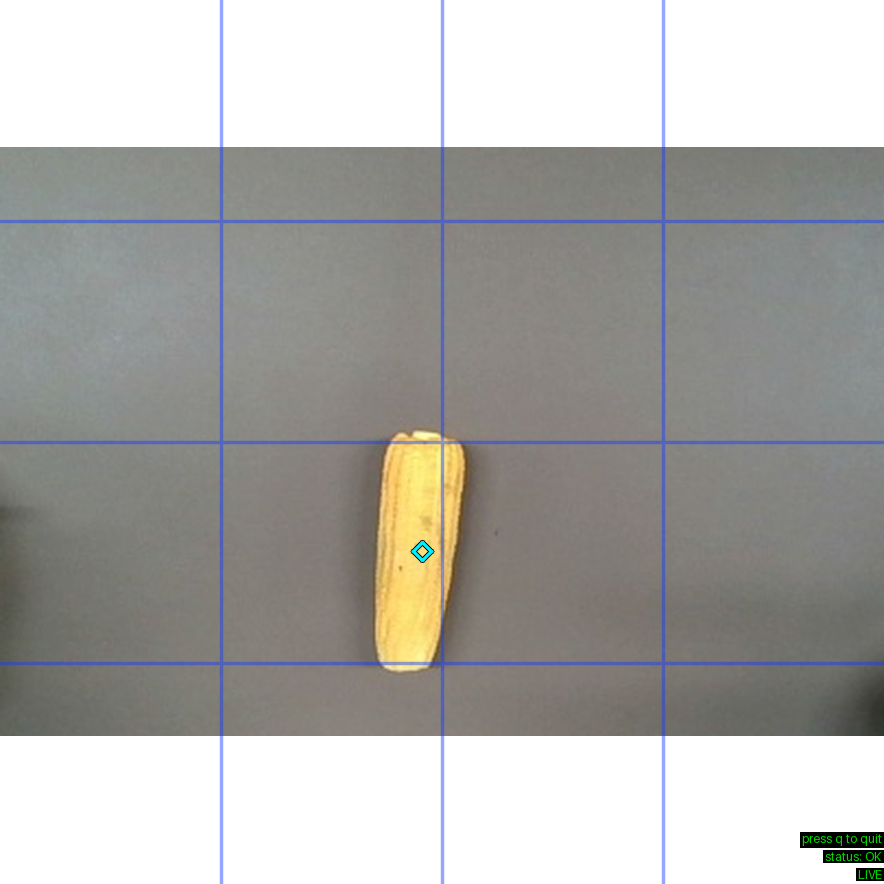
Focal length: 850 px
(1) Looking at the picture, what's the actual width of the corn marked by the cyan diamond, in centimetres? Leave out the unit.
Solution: 5
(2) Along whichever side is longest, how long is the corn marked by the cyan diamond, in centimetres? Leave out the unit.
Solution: 16
